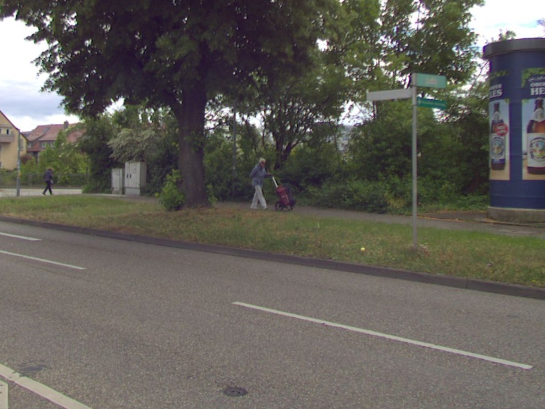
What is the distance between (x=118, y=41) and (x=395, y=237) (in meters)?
7.93

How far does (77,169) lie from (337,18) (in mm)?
36610

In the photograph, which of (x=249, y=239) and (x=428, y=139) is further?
(x=428, y=139)

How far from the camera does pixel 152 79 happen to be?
47.3 ft

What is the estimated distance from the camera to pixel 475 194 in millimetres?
17346

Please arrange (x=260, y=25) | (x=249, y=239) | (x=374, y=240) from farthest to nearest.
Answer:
(x=260, y=25) → (x=249, y=239) → (x=374, y=240)

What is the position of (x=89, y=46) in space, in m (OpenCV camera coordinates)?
(-4.90, -4.10, 14.81)

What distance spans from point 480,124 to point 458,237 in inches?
367

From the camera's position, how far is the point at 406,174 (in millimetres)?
17683

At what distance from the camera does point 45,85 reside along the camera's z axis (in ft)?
44.5

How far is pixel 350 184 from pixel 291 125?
4821 mm

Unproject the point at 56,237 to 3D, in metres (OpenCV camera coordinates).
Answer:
(-4.42, 0.68, 11.45)

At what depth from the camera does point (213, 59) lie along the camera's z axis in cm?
1385

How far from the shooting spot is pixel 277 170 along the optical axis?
20.2 metres

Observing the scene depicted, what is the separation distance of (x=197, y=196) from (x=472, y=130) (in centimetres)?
924

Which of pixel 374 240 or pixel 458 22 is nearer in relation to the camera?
pixel 374 240

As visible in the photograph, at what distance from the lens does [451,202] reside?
16.8m

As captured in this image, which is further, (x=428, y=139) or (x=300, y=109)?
(x=300, y=109)

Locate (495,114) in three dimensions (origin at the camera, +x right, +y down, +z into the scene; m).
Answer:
(5.24, -2.13, 14.91)

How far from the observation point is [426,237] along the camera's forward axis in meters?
9.92

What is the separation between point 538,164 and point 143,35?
9.67 m

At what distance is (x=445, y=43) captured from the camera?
21.2 metres

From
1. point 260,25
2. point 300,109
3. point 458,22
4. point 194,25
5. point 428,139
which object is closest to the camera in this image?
point 194,25
